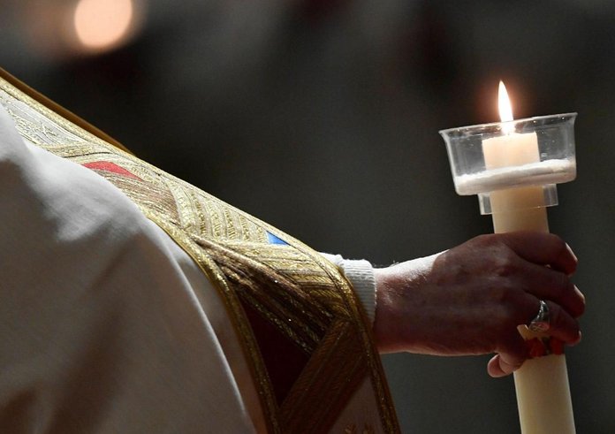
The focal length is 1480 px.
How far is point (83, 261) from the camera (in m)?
0.927
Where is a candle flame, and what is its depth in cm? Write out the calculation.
Position in the image: (504, 109)
Edges: (500, 80), (508, 133)
Size in the image = sqrt((508 - 500)^2 + (133 - 80)^2) = 54 px
Real size: about 4.0 cm
Distance = focal length * real size / size in the image = 1480 * 4.0 / 54 = 109.6 cm
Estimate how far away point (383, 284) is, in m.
1.090
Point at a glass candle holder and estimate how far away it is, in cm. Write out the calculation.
Position in the image: (512, 156)
Edges: (451, 163), (573, 148)
Size in the image = sqrt((573 - 451)^2 + (163 - 148)^2) = 123 px
Real size: about 8.8 cm
Distance = focal length * real size / size in the image = 1480 * 8.8 / 123 = 105.9 cm
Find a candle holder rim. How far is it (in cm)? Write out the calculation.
Position in the image: (507, 122)
Edges: (438, 131), (576, 113)
Size in the image = sqrt((576 - 438)^2 + (131 - 113)^2) = 139 px
Real size: about 10.0 cm
Distance = focal length * real size / size in the image = 1480 * 10.0 / 139 = 106.5 cm
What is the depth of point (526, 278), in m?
1.088
